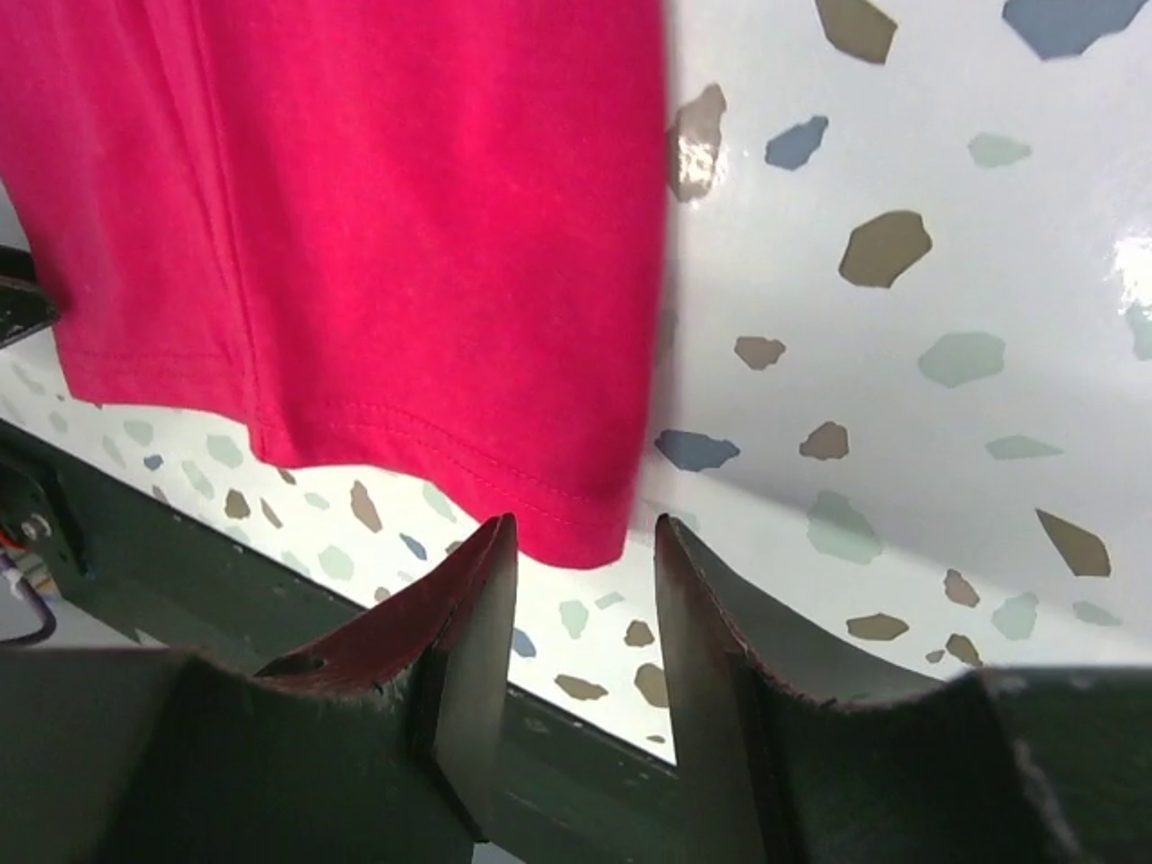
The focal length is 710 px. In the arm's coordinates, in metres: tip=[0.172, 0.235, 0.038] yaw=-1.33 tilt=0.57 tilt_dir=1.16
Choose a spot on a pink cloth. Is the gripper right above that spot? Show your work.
Pink cloth: pixel (357, 229)
Spot straight below the gripper: (618, 486)
Error right in the image ≈ -0.070 m
Error up in the image ≈ 0.050 m
Image right, in the arm's axes = (cos(yaw), sin(yaw)) = (cos(-1.33), sin(-1.33)) = (0.238, -0.971)
Image up, in the arm's axes = (-sin(yaw), cos(yaw)) = (0.971, 0.238)
Move = error right × image right + error up × image up = -0.070 × (0.238, -0.971) + 0.050 × (0.971, 0.238) = (0.032, 0.080) m
New position = tip + move = (0.172, 0.235) + (0.032, 0.080) = (0.204, 0.315) m
Length of the move = √(0.032² + 0.080²) = 0.086 m
Lined up (within 0.02 m)? 0.086 ≥ 0.02, so no
